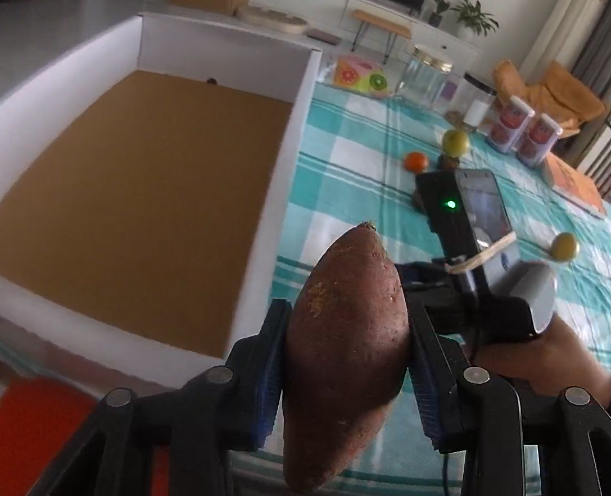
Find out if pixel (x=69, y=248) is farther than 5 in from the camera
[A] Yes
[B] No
A
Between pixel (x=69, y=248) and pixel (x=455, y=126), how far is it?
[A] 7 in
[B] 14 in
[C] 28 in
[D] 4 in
C
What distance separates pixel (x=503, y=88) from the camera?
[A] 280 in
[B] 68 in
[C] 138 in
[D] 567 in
B
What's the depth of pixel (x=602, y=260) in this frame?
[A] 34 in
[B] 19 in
B
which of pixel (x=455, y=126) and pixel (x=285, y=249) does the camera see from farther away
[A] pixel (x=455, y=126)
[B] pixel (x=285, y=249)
A
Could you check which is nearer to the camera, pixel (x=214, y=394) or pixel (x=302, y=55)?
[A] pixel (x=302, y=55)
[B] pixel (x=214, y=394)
B
